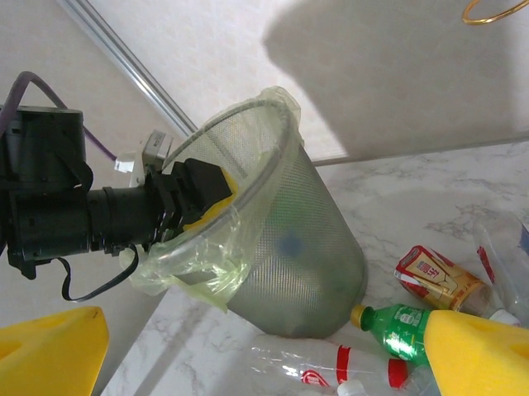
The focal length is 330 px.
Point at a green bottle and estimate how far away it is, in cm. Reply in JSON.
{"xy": [401, 326], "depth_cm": 36.2}
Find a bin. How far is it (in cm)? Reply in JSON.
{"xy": [315, 247], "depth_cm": 36.4}
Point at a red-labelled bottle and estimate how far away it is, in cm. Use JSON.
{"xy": [315, 363], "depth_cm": 40.1}
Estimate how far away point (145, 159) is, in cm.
34.2
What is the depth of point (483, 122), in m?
0.532
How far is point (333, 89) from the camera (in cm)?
60.8
